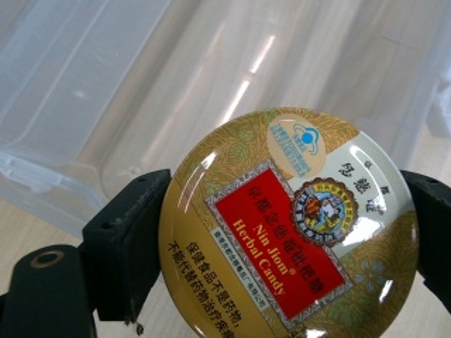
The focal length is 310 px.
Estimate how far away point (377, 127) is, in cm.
23.8
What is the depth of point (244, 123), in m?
0.083
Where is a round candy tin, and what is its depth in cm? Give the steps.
Location: (289, 242)
Edge pixels: (161, 224), (414, 221)
Size in the image = sqrt((414 - 161)^2 + (224 - 221)^2) = 253 px
Real size ≈ 6.7 cm
Depth = focal length * real size / size in the image = 310 * 6.7 / 253 = 8.2 cm
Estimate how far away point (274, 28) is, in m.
0.263
